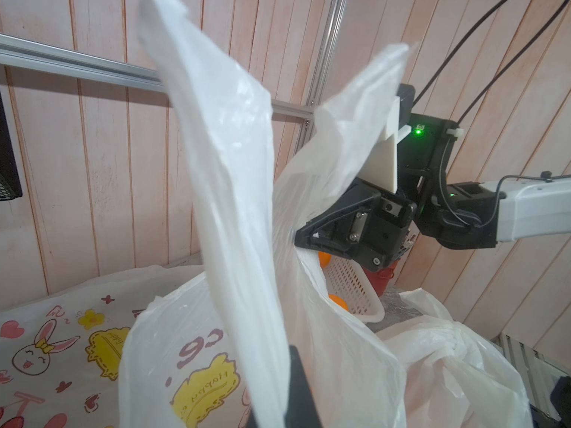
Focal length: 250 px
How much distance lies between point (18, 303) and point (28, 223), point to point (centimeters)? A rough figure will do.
13 cm
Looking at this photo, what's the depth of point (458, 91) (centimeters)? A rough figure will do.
63 cm
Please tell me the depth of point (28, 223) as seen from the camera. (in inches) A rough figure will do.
15 in
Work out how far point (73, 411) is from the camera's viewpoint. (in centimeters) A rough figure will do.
30 cm
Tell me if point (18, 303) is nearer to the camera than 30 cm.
no
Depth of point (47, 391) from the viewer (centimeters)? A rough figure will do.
31 cm
